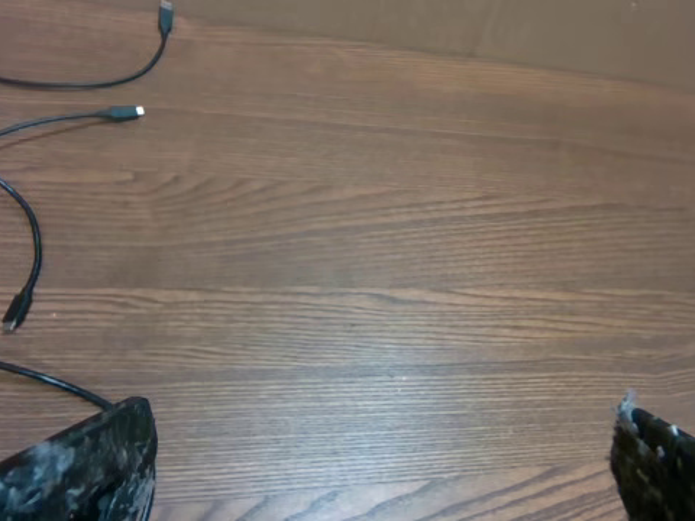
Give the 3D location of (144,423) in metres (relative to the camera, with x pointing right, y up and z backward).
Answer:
(-0.039, -0.032, -0.095)

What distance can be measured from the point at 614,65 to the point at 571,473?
607 millimetres

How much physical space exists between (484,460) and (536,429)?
0.057m

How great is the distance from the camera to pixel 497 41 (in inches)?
25.01

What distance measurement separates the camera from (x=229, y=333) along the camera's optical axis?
38.6 cm

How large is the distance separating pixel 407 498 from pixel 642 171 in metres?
0.511

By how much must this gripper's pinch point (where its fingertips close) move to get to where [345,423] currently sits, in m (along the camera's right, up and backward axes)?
(-0.009, -0.091, -0.266)

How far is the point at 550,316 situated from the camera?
1.446 ft

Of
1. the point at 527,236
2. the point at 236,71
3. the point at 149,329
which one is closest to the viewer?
the point at 149,329

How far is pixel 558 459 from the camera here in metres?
0.368

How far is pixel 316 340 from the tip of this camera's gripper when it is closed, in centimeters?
30.1

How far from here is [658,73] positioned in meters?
0.689

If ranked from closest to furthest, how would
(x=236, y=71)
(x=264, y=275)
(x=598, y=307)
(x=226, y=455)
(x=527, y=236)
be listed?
(x=226, y=455) → (x=264, y=275) → (x=598, y=307) → (x=527, y=236) → (x=236, y=71)

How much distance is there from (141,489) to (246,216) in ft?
1.209

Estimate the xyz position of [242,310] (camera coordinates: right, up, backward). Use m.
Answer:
(-0.085, -0.041, -0.397)

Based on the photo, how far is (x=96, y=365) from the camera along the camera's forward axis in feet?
1.174

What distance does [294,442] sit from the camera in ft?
1.144

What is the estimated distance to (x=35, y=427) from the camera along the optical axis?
33.1 centimetres

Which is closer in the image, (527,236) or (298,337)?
(298,337)

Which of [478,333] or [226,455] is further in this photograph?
[478,333]

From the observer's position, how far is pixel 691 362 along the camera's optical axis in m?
0.436

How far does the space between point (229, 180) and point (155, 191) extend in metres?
0.066

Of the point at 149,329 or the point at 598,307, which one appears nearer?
the point at 149,329

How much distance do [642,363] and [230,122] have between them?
48.2cm

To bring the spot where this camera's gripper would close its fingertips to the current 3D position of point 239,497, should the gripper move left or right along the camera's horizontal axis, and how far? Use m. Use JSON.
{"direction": "left", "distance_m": 0.081}

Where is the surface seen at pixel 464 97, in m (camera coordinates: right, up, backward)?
(0.152, 0.211, -0.598)

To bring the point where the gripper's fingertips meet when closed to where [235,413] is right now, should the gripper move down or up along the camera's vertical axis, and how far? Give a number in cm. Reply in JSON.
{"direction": "down", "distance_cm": 7.8}
